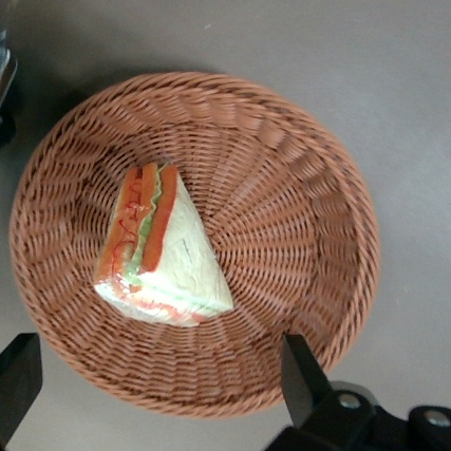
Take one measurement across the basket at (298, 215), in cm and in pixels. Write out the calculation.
Actual size ~ 29.2 cm
Opposite edges: (45, 337), (343, 149)
Size in pixels = sqrt((343 - 45)**2 + (337 - 149)**2) = 352 px
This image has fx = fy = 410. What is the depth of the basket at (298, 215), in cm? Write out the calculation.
Distance from the camera = focal length * actual size / size in pixels = 410 * 29.2 / 352 = 34.0 cm
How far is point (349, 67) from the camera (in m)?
0.320
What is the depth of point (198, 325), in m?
0.383
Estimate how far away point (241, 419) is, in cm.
43.1
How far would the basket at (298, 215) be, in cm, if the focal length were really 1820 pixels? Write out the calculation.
Distance from the camera = focal length * actual size / size in pixels = 1820 * 29.2 / 352 = 151.0 cm
